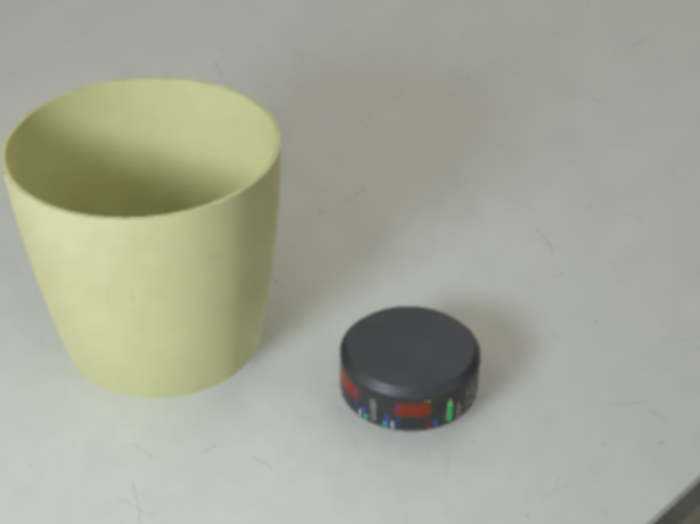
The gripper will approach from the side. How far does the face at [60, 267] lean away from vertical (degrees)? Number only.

6

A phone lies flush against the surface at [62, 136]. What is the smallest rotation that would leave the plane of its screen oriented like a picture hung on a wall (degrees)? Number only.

4

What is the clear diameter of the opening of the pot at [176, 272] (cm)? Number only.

15.5

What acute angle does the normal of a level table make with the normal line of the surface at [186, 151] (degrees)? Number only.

84

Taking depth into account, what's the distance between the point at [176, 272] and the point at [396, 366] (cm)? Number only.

14.2

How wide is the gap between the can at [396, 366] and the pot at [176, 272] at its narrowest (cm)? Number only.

5.4

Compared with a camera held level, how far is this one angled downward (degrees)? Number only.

36

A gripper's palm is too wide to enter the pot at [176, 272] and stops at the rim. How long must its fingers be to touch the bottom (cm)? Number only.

13.5

